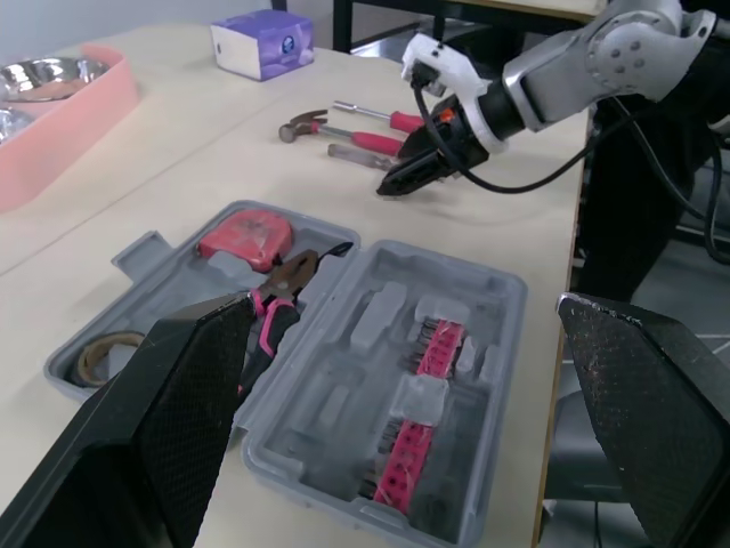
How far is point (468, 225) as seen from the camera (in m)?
0.400

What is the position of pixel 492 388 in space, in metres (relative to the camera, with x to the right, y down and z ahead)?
(0.074, 0.068, 0.260)

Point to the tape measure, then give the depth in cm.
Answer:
[244, 240], 33.7 cm

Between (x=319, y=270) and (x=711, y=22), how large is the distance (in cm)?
30.3

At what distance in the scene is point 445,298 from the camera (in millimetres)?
309

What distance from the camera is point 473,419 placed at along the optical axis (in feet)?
0.816

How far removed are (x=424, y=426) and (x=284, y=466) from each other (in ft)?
0.244

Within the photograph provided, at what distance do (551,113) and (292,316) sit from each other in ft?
0.847

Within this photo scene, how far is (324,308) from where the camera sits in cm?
29.4

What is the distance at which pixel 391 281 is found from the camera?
12.64 inches

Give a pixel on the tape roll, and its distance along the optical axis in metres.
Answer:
[103,355], 0.267 metres

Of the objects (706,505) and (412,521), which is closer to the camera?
(706,505)

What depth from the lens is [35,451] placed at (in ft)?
0.733

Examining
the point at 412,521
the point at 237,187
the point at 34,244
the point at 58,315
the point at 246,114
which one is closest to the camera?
the point at 412,521

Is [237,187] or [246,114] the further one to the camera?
[246,114]

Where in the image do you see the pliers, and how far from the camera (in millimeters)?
(278, 292), 304 millimeters

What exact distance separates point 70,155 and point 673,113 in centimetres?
52.6

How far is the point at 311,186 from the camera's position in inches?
16.93

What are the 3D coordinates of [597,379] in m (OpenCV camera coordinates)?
(0.045, 0.021, 0.086)

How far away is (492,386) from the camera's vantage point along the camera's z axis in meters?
0.262
